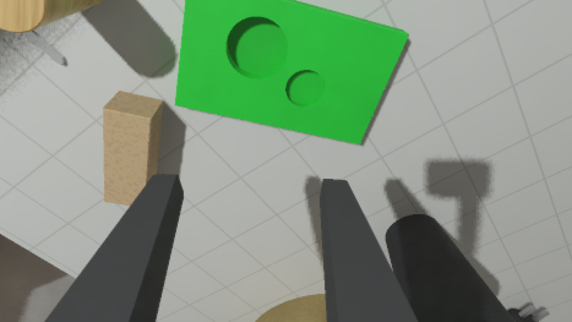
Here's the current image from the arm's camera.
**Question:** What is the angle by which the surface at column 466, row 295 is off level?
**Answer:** 84°

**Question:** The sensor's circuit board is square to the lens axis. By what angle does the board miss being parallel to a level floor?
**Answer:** 34°

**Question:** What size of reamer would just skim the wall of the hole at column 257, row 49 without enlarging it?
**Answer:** 4.0 cm

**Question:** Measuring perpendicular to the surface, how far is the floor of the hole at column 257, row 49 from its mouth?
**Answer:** 1.1 cm

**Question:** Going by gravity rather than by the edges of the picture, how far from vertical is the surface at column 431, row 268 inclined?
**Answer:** 6°

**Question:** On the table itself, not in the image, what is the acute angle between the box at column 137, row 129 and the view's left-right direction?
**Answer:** 74°

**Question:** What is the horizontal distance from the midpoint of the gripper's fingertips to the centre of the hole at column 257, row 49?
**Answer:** 1.7 cm

